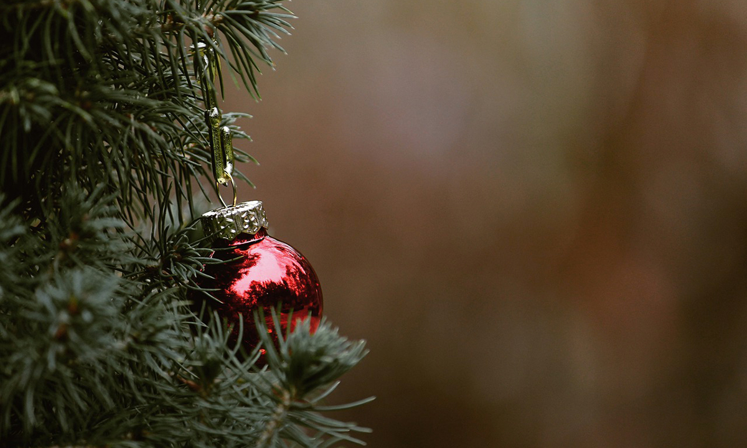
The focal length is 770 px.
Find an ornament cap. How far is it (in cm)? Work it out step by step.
Location: (234, 220)
Opposite edges: (202, 227), (264, 214)
Apparent size = √((264 − 202)² + (227 − 214)²) = 63 px
True size ≈ 1.7 cm
Depth = focal length × true size ÷ apparent size = 770 × 1.7 ÷ 63 = 20.8 cm
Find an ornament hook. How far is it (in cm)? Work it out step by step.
Location: (215, 127)
Opposite edges: (202, 42), (227, 206)
Apparent size = √((227 − 202)² + (206 − 42)²) = 166 px
True size ≈ 4.5 cm
Depth = focal length × true size ÷ apparent size = 770 × 4.5 ÷ 166 = 20.9 cm
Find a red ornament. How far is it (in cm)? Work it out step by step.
Location: (255, 274)
Opposite edges: (215, 211), (291, 329)
Apparent size = √((291 − 215)² + (329 − 211)²) = 140 px
True size ≈ 3.7 cm
Depth = focal length × true size ÷ apparent size = 770 × 3.7 ÷ 140 = 20.4 cm
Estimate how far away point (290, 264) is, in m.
0.21
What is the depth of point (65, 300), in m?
0.14
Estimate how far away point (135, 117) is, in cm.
17.8
